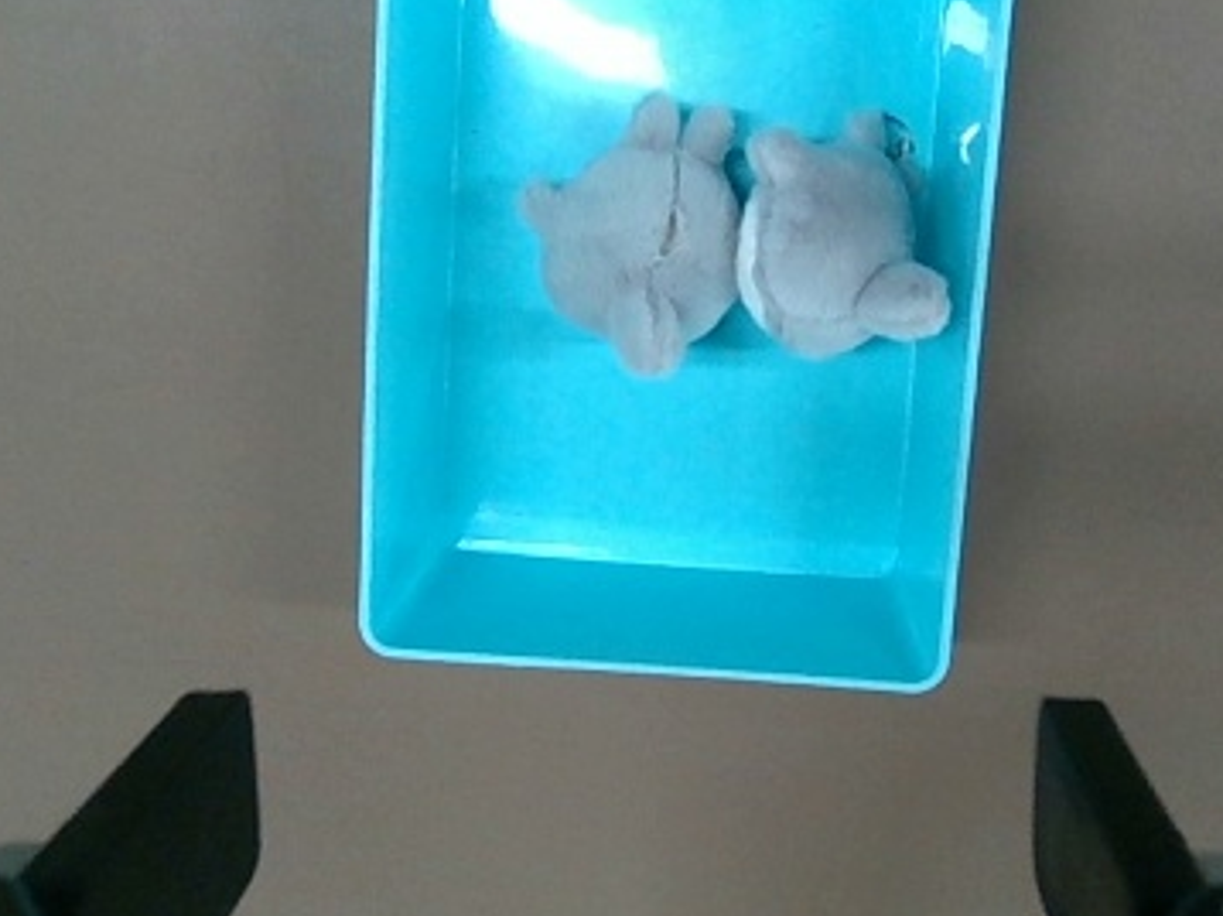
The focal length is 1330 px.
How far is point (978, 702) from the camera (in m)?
0.647
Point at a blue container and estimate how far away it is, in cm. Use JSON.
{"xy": [743, 514], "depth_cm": 63.7}
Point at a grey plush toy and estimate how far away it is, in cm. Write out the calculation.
Pixel: (637, 234)
Edges: (557, 309), (728, 184)
Span in pixels = √((728 - 557)² + (309 - 184)²) = 212 px
True span ≈ 9.0 cm
Depth = focal length · true span / span in pixels = 1330 · 9.0 / 212 = 56.5 cm
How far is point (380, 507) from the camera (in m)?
0.541
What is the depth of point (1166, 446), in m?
0.630
